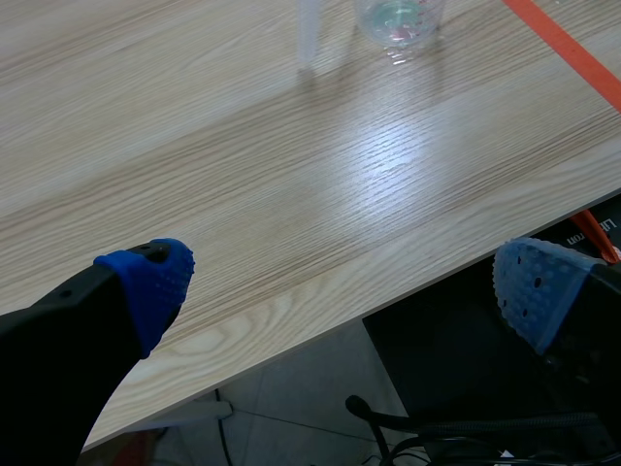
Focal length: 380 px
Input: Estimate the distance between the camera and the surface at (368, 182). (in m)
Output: 0.281 metres, roughly.
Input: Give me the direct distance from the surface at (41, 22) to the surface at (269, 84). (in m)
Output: I'd say 0.278 metres.
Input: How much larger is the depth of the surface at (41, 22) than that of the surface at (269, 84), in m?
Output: 0.073 metres farther.
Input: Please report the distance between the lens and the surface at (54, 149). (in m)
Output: Close to 0.333 metres.
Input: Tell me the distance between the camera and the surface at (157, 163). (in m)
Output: The depth is 0.313 metres.
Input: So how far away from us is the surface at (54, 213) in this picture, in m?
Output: Looks like 0.308 metres.
